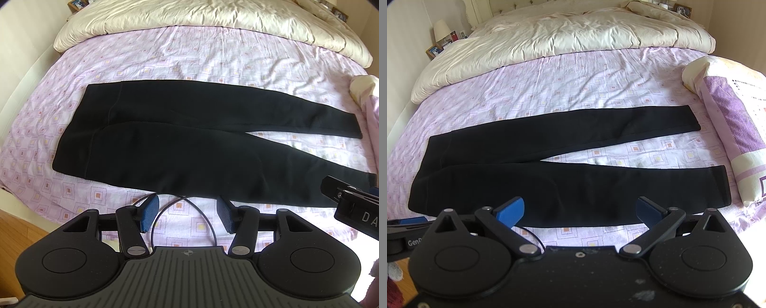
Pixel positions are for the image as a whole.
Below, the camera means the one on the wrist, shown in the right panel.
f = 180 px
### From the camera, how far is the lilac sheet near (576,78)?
The camera is 0.567 m from the lilac sheet near (576,78).

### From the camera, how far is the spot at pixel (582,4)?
The camera is 1.013 m from the spot at pixel (582,4).

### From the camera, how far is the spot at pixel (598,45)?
The camera is 0.655 m from the spot at pixel (598,45).

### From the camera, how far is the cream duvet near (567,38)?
The camera is 0.631 m from the cream duvet near (567,38).

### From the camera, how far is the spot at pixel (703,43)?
The camera is 0.626 m from the spot at pixel (703,43).

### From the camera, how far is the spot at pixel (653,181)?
The camera is 0.337 m from the spot at pixel (653,181).

